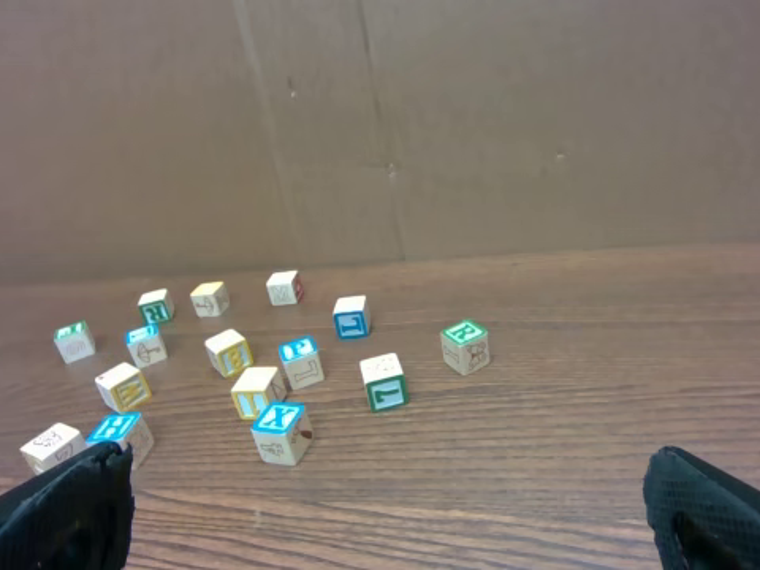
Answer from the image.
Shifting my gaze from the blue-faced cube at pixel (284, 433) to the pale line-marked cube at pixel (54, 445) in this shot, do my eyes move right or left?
left
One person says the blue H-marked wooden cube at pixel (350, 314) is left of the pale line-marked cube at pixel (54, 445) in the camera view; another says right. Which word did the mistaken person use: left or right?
left
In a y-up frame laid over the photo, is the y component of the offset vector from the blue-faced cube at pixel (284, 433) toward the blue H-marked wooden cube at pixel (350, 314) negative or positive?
positive
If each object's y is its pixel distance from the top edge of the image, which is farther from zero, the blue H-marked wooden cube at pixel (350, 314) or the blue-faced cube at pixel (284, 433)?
the blue-faced cube
